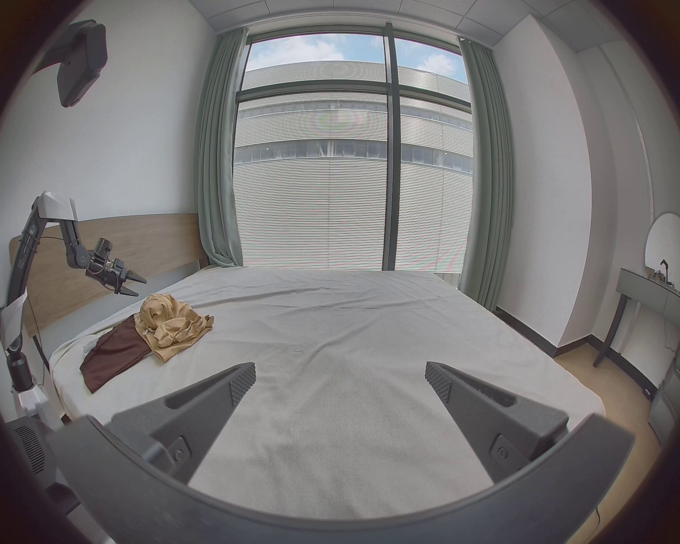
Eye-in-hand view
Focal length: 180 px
Depth of point 466,350 from the viewer in m? Leave out the unit. 0.50
What distance is there between point 251,154 and point 233,238 in m? Leave out the unit. 0.75
how far away is point 233,238 from the camera in this shot
Use m. Leave out the unit. 1.43
Could you check if point 251,154 is closer to the camera than 0.6 m? Reply YES or NO. NO.
